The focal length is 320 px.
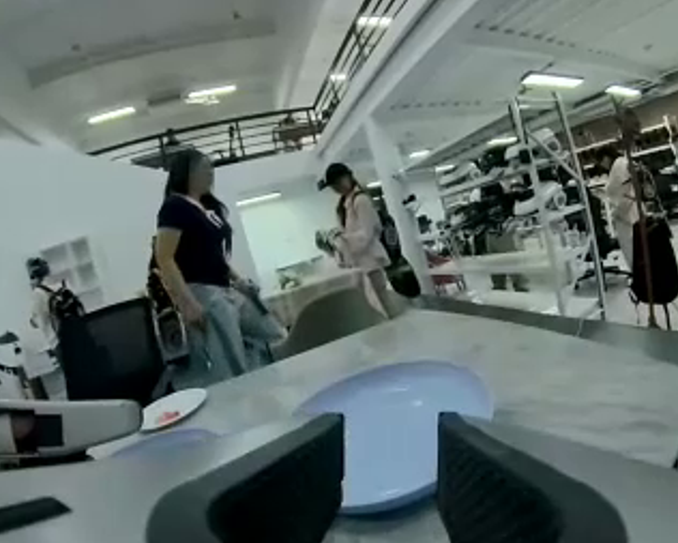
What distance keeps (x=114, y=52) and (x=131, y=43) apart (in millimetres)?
434

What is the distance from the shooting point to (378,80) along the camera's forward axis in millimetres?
3260

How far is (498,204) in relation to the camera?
2.49 m

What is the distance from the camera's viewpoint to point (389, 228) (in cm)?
244.6

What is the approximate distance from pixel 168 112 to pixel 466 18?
8.23m

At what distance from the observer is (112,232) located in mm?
3706

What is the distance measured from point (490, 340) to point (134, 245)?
437.7 centimetres

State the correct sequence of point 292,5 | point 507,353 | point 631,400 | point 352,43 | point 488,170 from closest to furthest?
point 631,400 → point 507,353 → point 488,170 → point 352,43 → point 292,5

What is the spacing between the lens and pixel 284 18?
5748 mm

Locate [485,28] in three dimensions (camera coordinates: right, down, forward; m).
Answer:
(1.342, -2.342, 2.450)

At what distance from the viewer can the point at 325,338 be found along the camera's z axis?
3.934ft

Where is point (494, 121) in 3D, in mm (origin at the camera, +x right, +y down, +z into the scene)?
(1159, -1150, 2142)

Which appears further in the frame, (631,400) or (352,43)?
(352,43)

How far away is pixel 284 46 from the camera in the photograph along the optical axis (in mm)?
6778

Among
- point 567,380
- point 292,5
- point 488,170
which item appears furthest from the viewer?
point 292,5

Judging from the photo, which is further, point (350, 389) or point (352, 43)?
point (352, 43)

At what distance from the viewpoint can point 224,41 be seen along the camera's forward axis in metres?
6.09

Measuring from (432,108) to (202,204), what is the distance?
13.618 feet

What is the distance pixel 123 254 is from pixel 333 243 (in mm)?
3011

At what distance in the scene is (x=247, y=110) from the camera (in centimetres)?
841.6

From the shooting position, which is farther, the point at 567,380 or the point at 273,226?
the point at 273,226

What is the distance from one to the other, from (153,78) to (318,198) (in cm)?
494.9

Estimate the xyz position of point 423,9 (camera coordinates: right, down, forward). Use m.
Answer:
(0.628, -2.145, 2.141)
